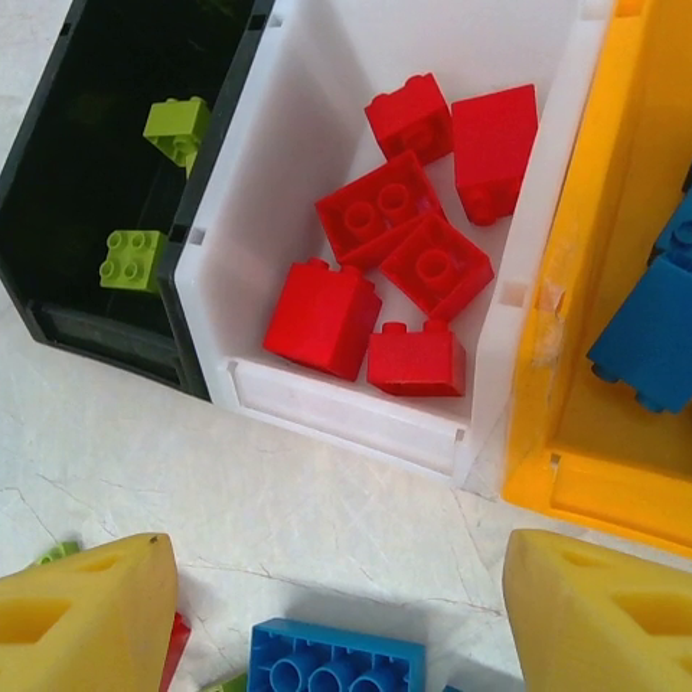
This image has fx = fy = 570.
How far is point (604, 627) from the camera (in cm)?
6.1
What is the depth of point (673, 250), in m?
0.19
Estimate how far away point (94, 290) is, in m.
0.31
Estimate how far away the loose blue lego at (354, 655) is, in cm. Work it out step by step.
Actual size ≈ 6.7 cm
Edge pixels: (250, 655), (426, 655)
Apparent size = 426 − 250 = 176 px
Depth = focal length × actual size ÷ apparent size = 570 × 6.7 ÷ 176 = 21.7 cm
